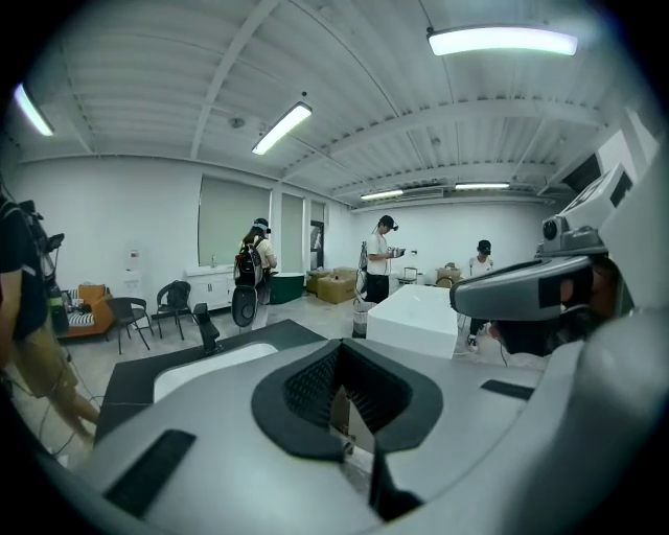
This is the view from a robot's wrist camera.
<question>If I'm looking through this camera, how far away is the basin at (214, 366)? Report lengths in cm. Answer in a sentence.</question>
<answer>The camera depth at the basin at (214, 366) is 42 centimetres.</answer>
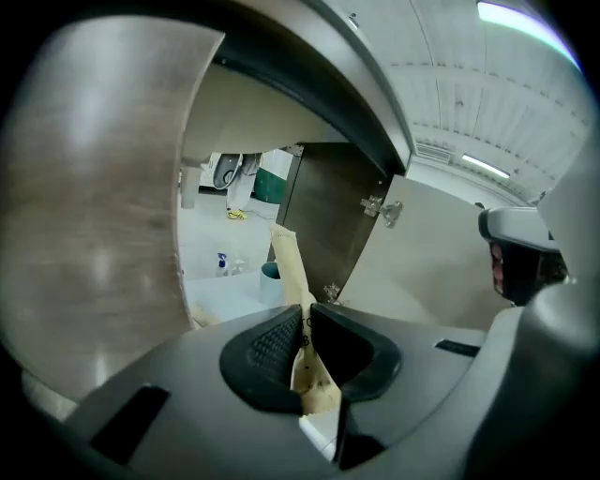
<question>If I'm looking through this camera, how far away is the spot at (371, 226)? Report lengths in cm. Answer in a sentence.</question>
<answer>The camera depth at the spot at (371, 226) is 33 centimetres.</answer>
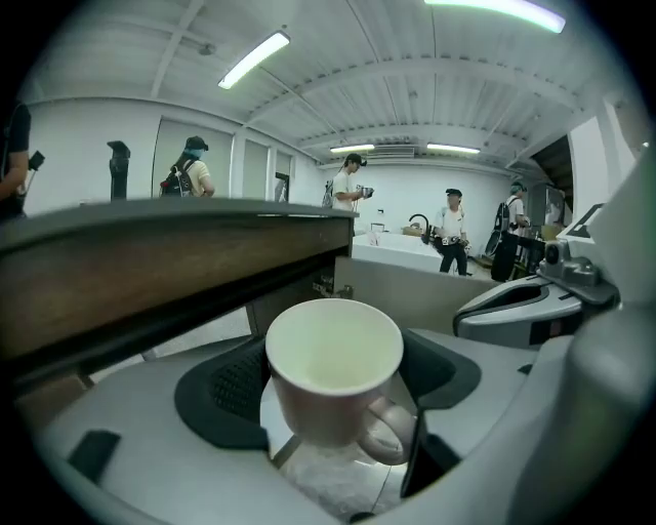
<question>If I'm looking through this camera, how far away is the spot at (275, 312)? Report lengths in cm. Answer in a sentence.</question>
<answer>The camera depth at the spot at (275, 312) is 51 centimetres.</answer>
